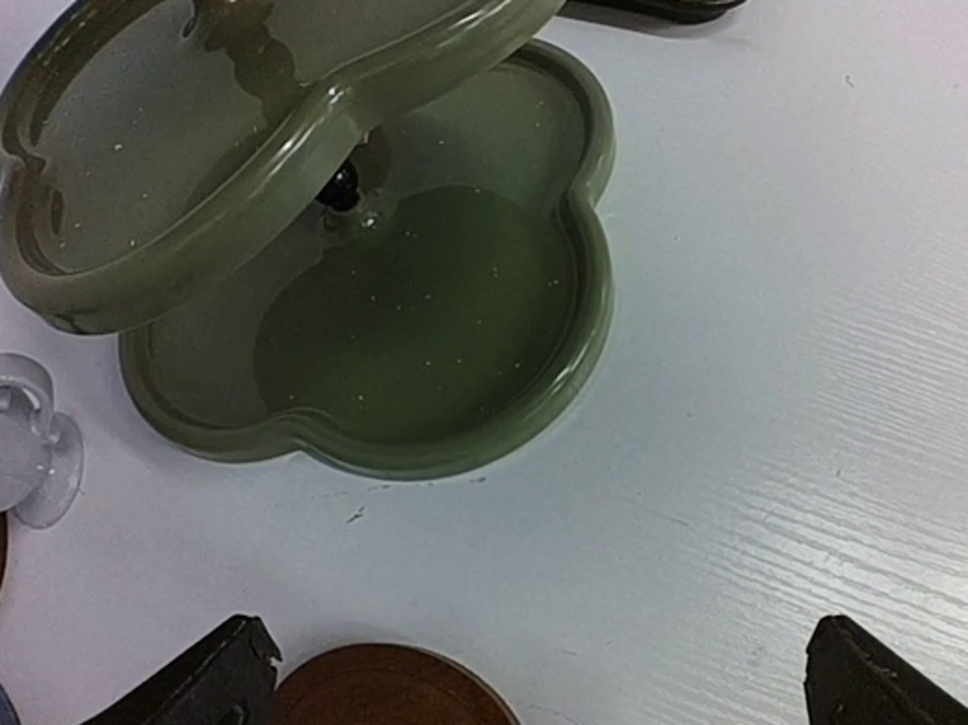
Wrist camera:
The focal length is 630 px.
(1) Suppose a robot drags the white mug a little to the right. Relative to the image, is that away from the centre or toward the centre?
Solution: Toward the centre.
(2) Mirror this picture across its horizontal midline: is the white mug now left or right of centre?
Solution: Left.
